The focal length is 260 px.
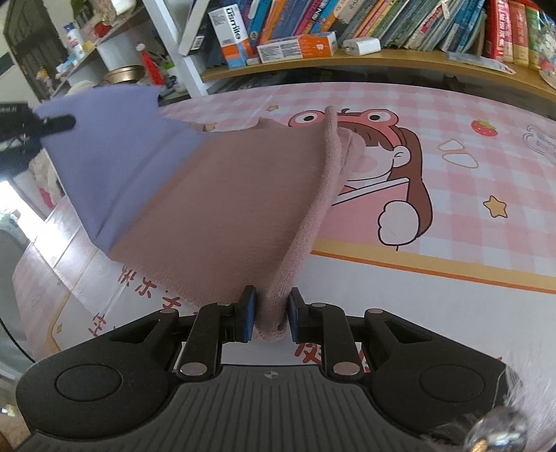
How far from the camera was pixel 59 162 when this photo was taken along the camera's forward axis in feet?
0.63

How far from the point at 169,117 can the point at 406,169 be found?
1.663 feet

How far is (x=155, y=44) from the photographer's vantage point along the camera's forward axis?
747mm

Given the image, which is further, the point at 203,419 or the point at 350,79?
the point at 350,79

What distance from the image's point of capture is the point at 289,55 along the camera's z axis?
1.330ft

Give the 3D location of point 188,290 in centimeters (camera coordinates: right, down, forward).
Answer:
(-5.7, 4.0, 17.1)

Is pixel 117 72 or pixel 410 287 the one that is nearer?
pixel 410 287

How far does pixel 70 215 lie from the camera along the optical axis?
385 millimetres

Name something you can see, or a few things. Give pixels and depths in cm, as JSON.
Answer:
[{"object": "pink checked cartoon sheet", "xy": [452, 181], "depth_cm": 18.8}]

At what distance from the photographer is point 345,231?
0.19 metres

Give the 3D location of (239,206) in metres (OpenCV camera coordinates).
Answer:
(-0.024, -0.020, 0.204)

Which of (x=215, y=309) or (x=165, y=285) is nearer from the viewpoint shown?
(x=215, y=309)

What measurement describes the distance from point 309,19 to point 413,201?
1.377 feet

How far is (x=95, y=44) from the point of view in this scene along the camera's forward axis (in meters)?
0.56

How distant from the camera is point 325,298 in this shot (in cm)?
16.4

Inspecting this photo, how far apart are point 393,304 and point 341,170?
0.408 feet

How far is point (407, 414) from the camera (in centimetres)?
3.8

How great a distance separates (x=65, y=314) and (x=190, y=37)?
533 millimetres
